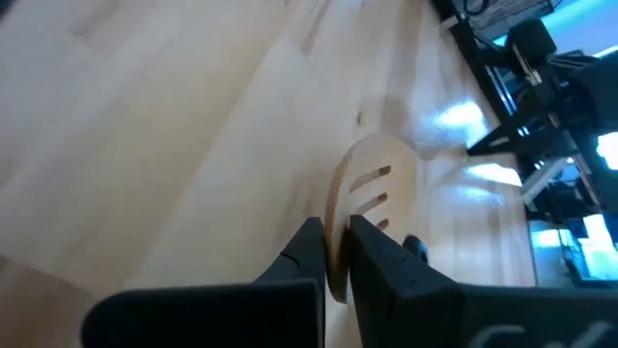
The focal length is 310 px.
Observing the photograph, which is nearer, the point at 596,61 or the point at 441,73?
the point at 596,61

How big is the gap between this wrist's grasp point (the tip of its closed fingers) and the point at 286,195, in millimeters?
36

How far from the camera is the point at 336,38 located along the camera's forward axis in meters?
0.201

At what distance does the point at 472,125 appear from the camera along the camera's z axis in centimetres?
39.3

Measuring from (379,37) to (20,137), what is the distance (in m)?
0.237

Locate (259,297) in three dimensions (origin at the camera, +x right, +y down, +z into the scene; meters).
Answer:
(-0.006, 0.014, 0.035)

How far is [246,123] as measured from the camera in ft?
0.428

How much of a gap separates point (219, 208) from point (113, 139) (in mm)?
40

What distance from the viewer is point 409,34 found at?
0.305 metres

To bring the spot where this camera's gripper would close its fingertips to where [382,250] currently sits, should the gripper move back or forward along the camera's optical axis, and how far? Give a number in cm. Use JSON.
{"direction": "back", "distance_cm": 3.2}

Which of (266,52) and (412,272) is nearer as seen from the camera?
(412,272)

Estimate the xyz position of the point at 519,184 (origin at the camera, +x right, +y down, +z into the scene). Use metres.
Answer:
(0.354, 0.012, 0.526)

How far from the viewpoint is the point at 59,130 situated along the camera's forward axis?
0.273ft

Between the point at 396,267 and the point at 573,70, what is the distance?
12.36 inches

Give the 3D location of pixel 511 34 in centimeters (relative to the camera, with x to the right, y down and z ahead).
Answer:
(19.3, -13.7, 29.8)

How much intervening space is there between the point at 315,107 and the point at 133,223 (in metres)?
0.106

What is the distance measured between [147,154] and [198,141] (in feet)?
0.062

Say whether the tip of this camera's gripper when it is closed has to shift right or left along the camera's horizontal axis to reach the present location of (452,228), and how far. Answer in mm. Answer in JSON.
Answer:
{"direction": "right", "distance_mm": 109}

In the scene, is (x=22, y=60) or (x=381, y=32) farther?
(x=381, y=32)

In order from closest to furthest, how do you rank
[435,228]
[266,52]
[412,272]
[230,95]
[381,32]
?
1. [412,272]
2. [230,95]
3. [266,52]
4. [435,228]
5. [381,32]

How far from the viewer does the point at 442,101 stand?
12.90 inches

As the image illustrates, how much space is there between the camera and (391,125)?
22.7 centimetres

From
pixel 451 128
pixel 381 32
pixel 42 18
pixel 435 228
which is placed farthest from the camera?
pixel 451 128

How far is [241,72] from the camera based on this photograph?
0.445ft

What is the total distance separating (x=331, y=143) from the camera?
0.556ft

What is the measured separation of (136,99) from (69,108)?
0.062ft

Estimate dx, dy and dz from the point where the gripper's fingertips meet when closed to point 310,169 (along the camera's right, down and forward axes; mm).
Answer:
(-10, -23, 42)
